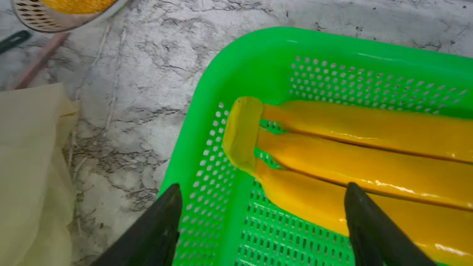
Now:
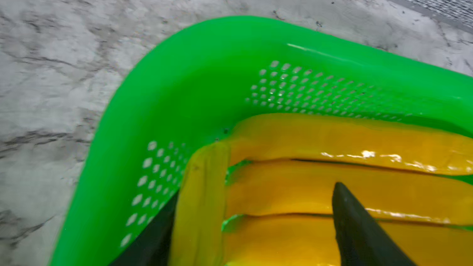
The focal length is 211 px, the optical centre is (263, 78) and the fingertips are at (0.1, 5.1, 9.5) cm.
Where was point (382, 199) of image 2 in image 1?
[402, 178]
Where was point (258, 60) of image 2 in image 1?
[286, 56]
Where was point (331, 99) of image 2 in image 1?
[356, 89]
